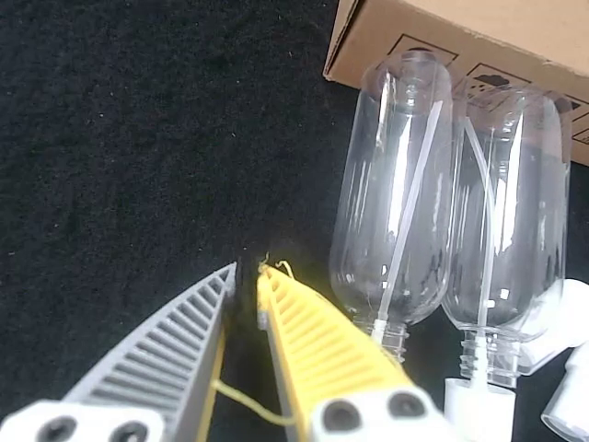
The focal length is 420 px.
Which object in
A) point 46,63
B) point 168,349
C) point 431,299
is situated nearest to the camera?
point 168,349

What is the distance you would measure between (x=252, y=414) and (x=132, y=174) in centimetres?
9.9

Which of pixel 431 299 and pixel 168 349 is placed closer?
pixel 168 349

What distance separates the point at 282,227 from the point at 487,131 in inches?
3.54

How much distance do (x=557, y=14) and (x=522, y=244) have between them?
8.9 cm

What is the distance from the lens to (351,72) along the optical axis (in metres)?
0.178

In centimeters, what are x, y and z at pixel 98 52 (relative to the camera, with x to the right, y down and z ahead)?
(-7.7, -6.7, 17.4)

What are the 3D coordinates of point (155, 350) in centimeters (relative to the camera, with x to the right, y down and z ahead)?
(-2.9, 3.1, 9.6)

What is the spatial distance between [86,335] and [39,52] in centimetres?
11.5

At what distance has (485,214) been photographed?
0.508ft

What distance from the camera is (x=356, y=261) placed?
0.470ft

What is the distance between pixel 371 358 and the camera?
0.093 m

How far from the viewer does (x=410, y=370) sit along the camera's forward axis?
163 mm

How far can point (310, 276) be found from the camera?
0.164 metres

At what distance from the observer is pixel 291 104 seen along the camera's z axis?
0.185 metres

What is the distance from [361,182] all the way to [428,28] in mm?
59

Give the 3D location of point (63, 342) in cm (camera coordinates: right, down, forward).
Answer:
(-7.4, 4.3, 14.2)

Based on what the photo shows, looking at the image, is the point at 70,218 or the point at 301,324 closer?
the point at 301,324

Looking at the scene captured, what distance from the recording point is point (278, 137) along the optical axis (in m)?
0.179

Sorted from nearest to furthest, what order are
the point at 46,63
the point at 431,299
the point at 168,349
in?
1. the point at 168,349
2. the point at 431,299
3. the point at 46,63

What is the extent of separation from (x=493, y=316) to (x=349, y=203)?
63mm

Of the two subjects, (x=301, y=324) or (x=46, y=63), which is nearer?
(x=301, y=324)

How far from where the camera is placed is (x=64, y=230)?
0.152m
